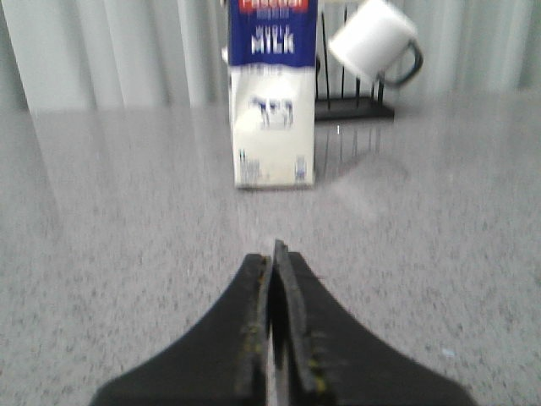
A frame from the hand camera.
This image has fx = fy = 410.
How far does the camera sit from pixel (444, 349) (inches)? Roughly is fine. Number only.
8

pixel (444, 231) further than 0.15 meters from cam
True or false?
true

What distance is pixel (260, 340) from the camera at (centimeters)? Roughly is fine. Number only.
7

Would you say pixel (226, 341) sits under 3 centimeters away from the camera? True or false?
false

